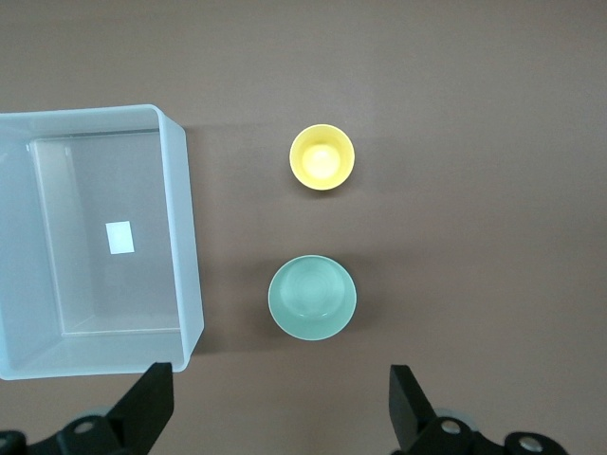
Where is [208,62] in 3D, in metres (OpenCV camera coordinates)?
(-0.134, -0.231, 0.498)

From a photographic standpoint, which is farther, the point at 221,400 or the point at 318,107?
the point at 221,400

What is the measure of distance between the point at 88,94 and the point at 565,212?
693mm

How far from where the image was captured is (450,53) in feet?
1.612

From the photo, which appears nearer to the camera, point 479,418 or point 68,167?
point 68,167

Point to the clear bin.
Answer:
[185,236]

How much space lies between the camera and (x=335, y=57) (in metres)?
0.495

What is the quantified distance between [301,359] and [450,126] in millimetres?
402

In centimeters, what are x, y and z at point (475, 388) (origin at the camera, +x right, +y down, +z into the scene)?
(26.1, 24.1, 56.2)

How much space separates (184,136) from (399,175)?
30.6 cm

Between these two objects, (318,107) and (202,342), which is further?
(202,342)

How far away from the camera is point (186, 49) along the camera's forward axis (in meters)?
0.496

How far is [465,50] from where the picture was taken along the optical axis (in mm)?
491

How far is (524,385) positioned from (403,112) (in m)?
0.452

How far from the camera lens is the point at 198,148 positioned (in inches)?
20.29

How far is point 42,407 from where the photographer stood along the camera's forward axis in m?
0.579

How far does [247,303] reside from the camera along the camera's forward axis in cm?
54.9

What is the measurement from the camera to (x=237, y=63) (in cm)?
49.8
